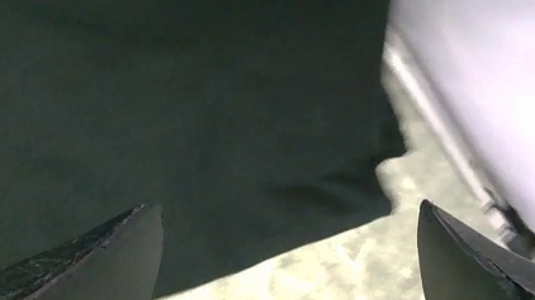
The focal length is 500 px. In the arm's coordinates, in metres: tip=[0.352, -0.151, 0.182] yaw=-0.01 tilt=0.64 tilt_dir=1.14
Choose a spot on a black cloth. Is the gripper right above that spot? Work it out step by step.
Black cloth: at (127, 29)
Spot straight below the gripper: (239, 139)
Error right in the image ≈ -0.044 m
Error up in the image ≈ 0.052 m
Image right, in the arm's axes = (cos(yaw), sin(yaw)) = (cos(-0.01), sin(-0.01)) = (1.000, -0.010)
Image up, in the arm's axes = (-sin(yaw), cos(yaw)) = (0.010, 1.000)
Move = error right * image right + error up * image up = -0.044 * (1.000, -0.010) + 0.052 * (0.010, 1.000) = (-0.043, 0.052) m
Goal = tip + move = (0.352, -0.151) + (-0.043, 0.052) = (0.309, -0.099) m
Length of the move = sqrt((-0.043)^2 + 0.052^2) = 0.067 m
Lined up (within 0.02 m)? 0.067 >= 0.02, so no
